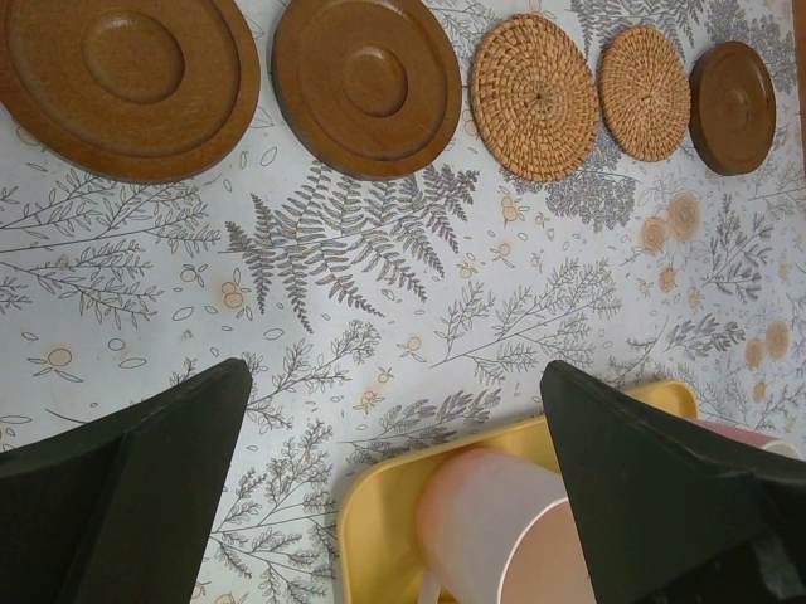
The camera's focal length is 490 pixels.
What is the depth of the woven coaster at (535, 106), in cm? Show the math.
Physical size ≈ 10.3 cm
Edges: (498, 28), (571, 172)
Size in the image = √((571 − 498)² + (172 − 28)²) = 161 px
Depth = focal length × physical size ÷ size in the image = 490 × 10.3 ÷ 161 = 31.3 cm
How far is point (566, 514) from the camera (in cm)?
27.8
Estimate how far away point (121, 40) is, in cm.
21.4
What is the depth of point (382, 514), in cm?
28.3
